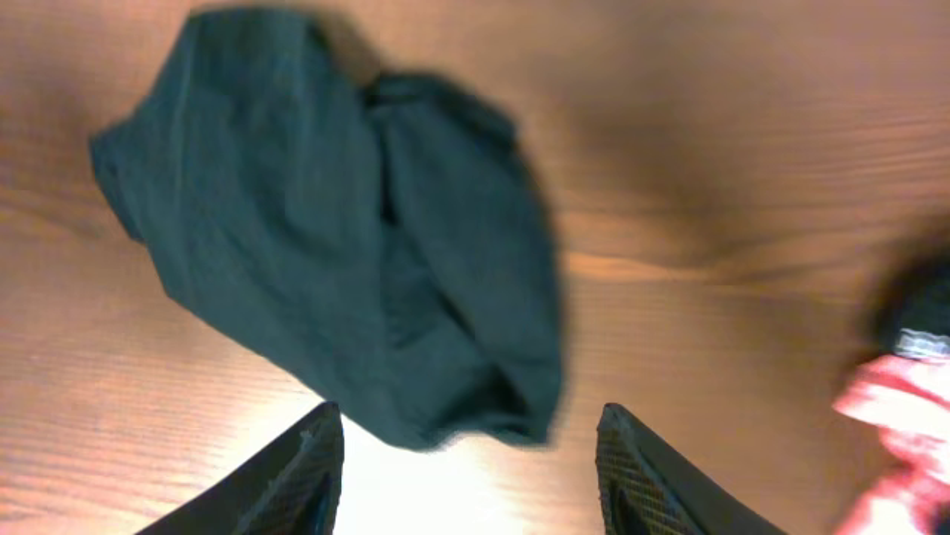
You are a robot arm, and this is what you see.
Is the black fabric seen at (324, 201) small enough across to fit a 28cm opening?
yes
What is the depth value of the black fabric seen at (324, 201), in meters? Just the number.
0.310
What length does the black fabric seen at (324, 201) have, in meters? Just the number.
0.322
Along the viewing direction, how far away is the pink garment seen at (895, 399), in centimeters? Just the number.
29.8
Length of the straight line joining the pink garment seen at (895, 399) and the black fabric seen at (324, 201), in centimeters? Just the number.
38.1
